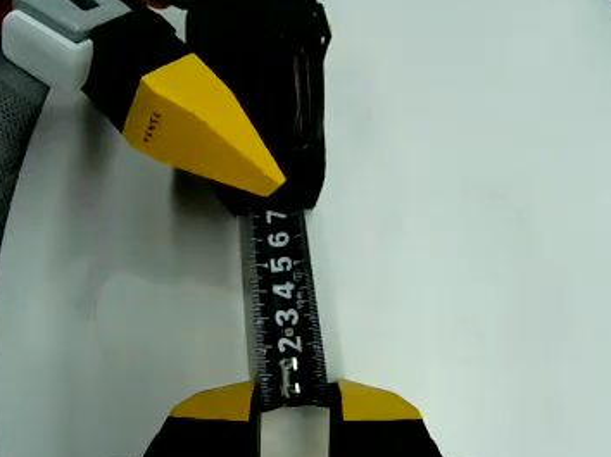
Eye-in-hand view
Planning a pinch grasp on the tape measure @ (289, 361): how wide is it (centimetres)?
2.2 centimetres

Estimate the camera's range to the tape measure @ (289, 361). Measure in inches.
Around 4.4 inches.

